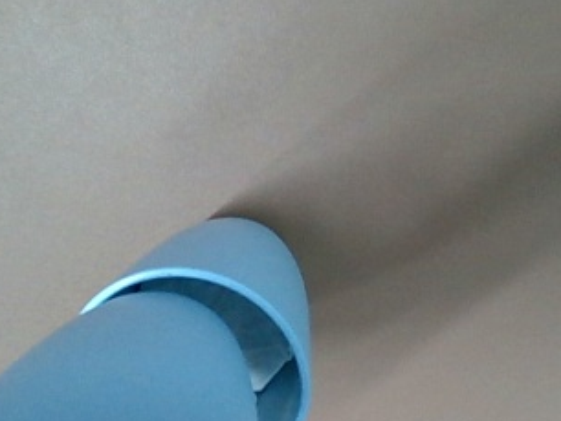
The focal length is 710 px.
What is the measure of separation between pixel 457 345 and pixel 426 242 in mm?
53

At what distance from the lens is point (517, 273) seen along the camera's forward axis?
31.0 cm

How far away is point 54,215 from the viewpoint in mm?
321

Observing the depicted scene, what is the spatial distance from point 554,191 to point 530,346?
2.90 inches

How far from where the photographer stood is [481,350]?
0.322m

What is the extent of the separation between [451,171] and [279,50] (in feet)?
0.285

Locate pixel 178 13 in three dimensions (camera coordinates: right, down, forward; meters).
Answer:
(-0.040, -0.078, 0.293)

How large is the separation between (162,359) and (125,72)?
0.576ft

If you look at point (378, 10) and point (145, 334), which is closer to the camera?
point (145, 334)

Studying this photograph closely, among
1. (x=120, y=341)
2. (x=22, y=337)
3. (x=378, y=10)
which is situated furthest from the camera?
(x=22, y=337)

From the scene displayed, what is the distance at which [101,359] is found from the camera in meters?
0.147

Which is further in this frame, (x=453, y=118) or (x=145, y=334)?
(x=453, y=118)

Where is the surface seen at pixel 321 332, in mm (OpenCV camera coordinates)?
(19, 57, 326)

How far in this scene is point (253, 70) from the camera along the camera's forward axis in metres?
0.297

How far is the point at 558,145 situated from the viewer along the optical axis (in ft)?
0.965

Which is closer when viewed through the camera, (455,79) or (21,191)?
(455,79)

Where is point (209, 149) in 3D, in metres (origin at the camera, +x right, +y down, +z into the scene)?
(-0.030, -0.025, 0.307)

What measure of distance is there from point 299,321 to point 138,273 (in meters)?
0.059

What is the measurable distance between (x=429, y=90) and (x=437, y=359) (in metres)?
0.123

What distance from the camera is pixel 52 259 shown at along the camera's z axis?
1.073ft

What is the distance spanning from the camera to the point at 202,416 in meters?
0.144

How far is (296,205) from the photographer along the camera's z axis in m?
0.311

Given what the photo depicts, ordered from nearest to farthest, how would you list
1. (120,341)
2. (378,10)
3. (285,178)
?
(120,341) → (378,10) → (285,178)
